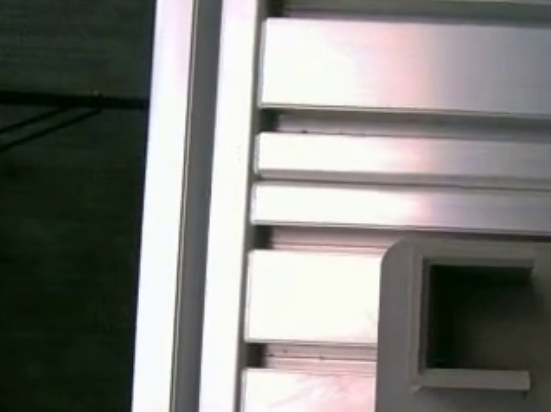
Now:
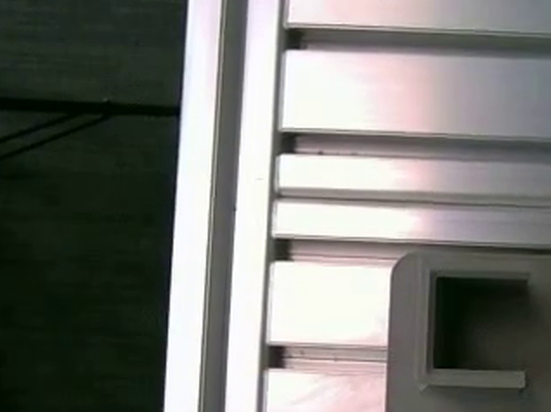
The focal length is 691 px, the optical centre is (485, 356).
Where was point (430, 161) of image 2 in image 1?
[424, 140]
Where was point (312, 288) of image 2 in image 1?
[296, 279]
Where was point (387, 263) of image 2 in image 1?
[376, 252]
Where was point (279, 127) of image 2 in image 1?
[259, 102]
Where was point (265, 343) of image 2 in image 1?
[244, 340]
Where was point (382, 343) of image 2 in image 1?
[371, 340]
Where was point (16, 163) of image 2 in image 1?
[6, 159]
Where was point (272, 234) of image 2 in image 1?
[252, 220]
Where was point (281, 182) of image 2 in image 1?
[261, 163]
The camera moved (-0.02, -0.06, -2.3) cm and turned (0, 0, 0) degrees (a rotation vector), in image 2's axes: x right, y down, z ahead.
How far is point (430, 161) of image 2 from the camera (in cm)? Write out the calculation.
In image 1: (424, 140)
Lens distortion: small
Without the rotation = (424, 140) rotated by (0, 0, 0) degrees = (424, 140)
Disparity in y = 140 - 161 = -21 px
Pixels from centre = 140 - 356 = -216 px
Depth = (focal length * move down - pixels from centre * move ahead) / disparity = (691 * (-0.06) - (-216) * (-2.3)) / (-21) = (-41.46 - 496.8) / (-21) = -538.26 / (-21) = 25.6 cm
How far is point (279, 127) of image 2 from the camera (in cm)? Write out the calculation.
In image 1: (259, 102)
Lens distortion: small
Without the rotation = (259, 102) rotated by (0, 0, 0) degrees = (259, 102)
Disparity in y = 102 - 127 = -25 px
Pixels from centre = 102 - 356 = -254 px
Depth = (focal length * move down - pixels from centre * move ahead) / disparity = (691 * (-0.06) - (-254) * (-2.3)) / (-25) = (-41.46 - 584.2) / (-25) = -625.66 / (-25) = 25.0 cm
